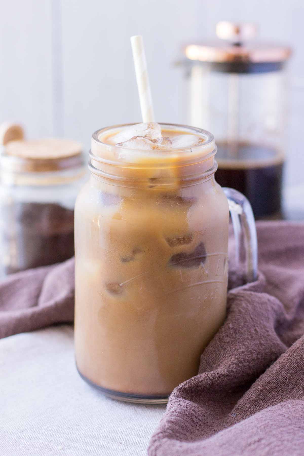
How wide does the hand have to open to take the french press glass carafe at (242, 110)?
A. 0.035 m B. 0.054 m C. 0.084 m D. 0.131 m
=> C.
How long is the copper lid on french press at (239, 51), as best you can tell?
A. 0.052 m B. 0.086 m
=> B.
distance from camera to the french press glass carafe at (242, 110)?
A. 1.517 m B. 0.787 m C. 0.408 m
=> B.
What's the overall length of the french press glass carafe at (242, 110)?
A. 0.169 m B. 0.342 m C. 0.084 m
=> A.
